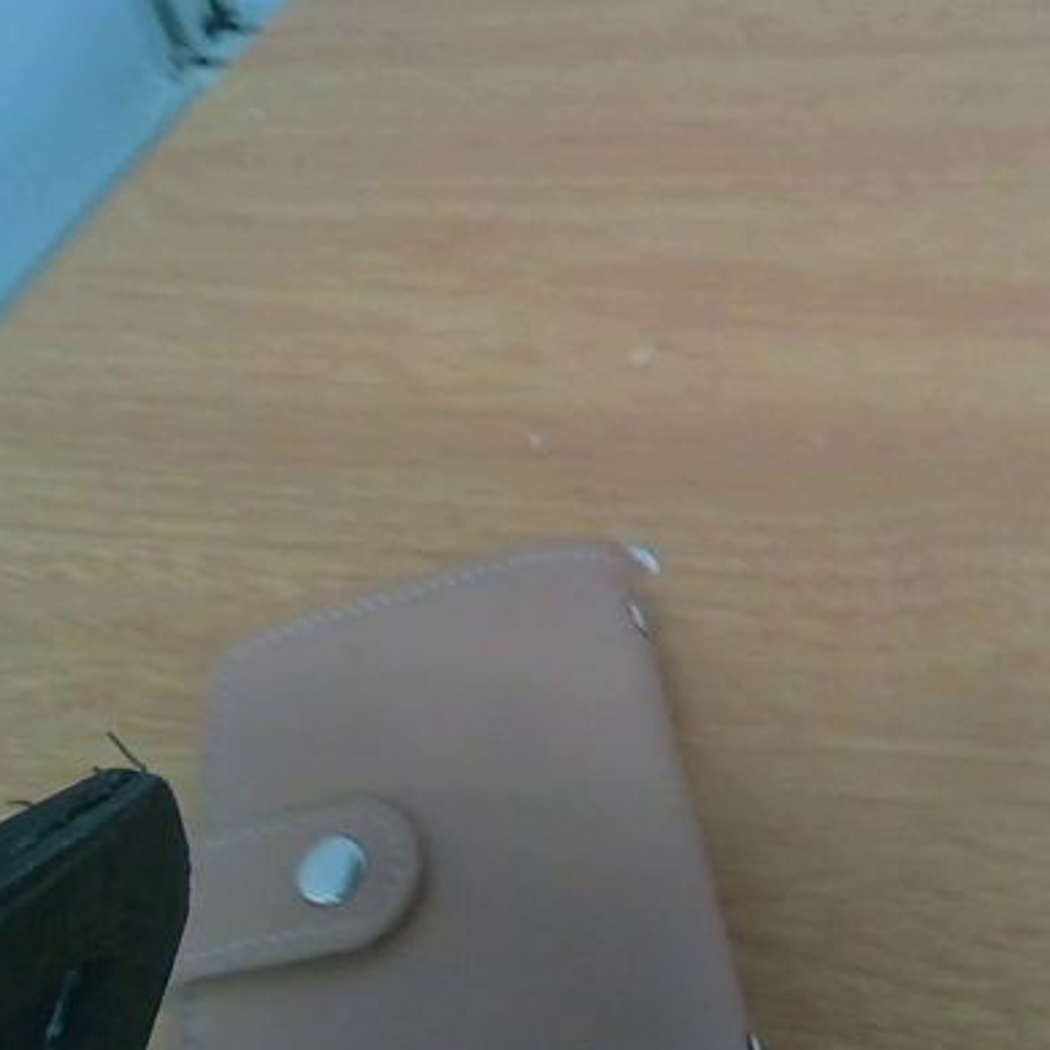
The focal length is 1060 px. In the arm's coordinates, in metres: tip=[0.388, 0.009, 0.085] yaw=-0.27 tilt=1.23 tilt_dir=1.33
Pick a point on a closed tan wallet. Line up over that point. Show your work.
Closed tan wallet: pixel (464, 853)
Where the gripper would land: (718, 1039)
Error right in the image ≈ -0.037 m
Error up in the image ≈ 0.025 m
Image right, in the arm's axes = (cos(yaw), sin(yaw)) = (cos(-0.27), sin(-0.27)) = (0.964, -0.267)
Image up, in the arm's axes = (-sin(yaw), cos(yaw)) = (0.267, 0.964)
Move = error right × image right + error up × image up = -0.037 × (0.964, -0.267) + 0.025 × (0.267, 0.964) = (-0.029, 0.034) m
Target = tip + move = (0.388, 0.009) + (-0.029, 0.034) = (0.359, 0.043) m
Length of the move = √((-0.029)² + 0.034²) = 0.045 m
Already lined up (within 0.02 m)? 0.045 ≥ 0.02, so no
